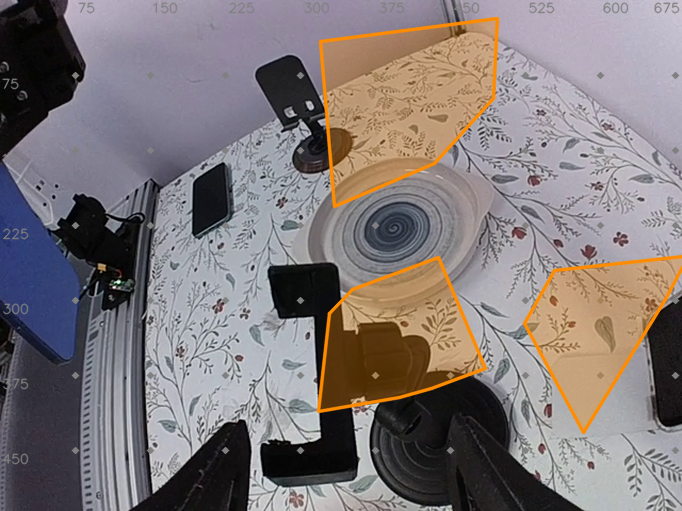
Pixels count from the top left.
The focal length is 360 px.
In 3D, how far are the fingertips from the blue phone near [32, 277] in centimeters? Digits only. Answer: 16.5
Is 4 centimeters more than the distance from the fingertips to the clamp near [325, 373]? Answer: yes
